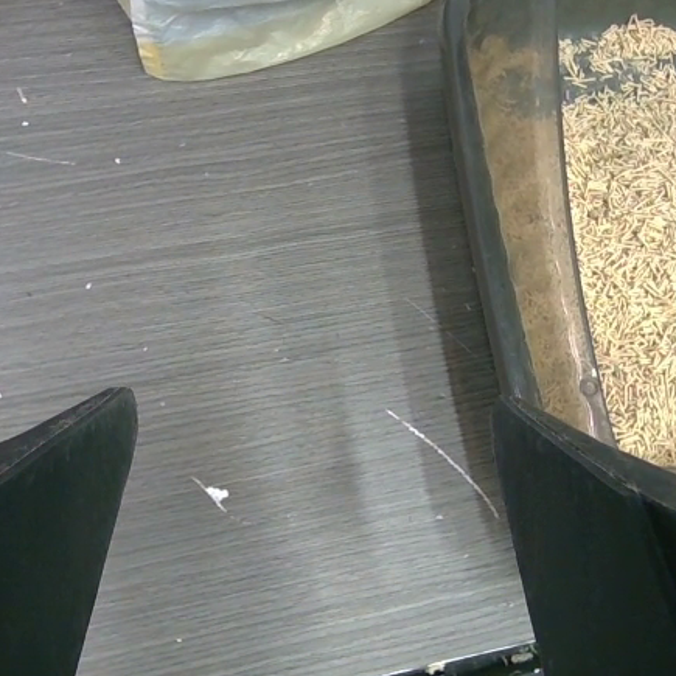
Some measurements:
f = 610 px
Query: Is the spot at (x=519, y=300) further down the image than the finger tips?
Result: no
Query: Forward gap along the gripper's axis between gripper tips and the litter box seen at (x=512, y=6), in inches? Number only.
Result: 8.4
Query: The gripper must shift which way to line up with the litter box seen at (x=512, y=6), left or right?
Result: right
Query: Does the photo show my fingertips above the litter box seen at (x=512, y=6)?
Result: no
